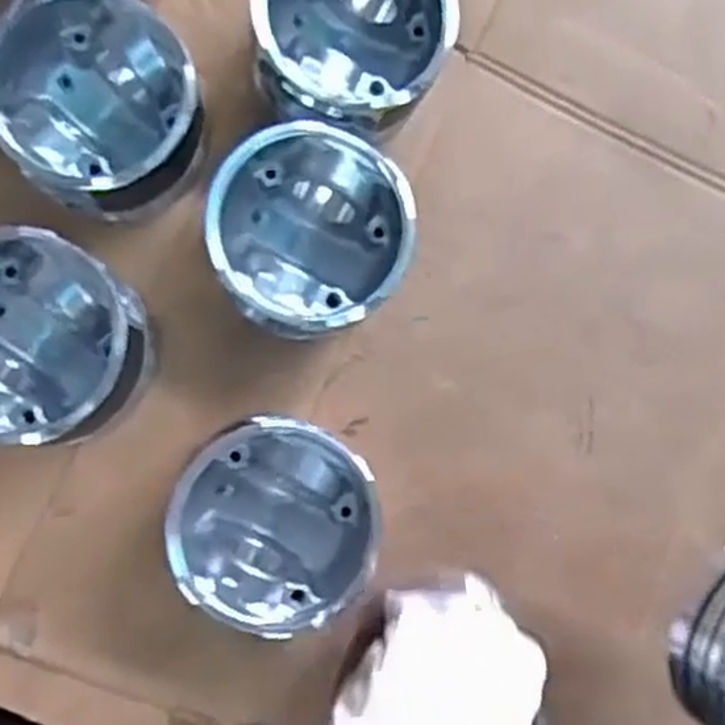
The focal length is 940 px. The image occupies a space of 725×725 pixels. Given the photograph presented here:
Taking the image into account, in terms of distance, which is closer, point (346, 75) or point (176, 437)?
point (346, 75)

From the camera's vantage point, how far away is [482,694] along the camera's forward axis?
0.445 meters

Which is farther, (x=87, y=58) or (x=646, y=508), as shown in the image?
(x=646, y=508)

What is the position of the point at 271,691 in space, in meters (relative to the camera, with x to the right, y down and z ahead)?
(-0.057, 0.207, 0.604)

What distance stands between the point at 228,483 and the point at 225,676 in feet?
0.434

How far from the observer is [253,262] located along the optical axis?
52.1cm

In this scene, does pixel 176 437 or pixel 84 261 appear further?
pixel 176 437

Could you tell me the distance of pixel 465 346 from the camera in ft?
2.025

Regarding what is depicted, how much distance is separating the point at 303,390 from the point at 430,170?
0.543 feet

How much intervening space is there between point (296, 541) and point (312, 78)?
0.270 m

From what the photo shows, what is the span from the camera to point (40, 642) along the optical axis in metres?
0.589

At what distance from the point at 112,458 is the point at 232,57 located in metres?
0.272

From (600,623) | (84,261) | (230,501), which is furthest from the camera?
(600,623)

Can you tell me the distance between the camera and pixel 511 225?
0.624 metres

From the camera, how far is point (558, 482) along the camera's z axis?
631mm

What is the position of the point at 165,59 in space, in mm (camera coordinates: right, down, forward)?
(-109, -168, 524)

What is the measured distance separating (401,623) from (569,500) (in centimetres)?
21.9

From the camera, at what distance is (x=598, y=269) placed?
633mm

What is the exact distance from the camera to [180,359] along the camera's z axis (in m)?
0.604

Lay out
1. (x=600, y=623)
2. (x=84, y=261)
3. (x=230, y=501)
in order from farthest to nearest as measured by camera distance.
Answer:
(x=600, y=623) → (x=230, y=501) → (x=84, y=261)

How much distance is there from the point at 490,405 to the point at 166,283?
0.224 meters

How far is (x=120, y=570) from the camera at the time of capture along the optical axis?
59.7 cm

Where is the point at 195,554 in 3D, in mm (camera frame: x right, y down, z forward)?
(-90, 104, 519)
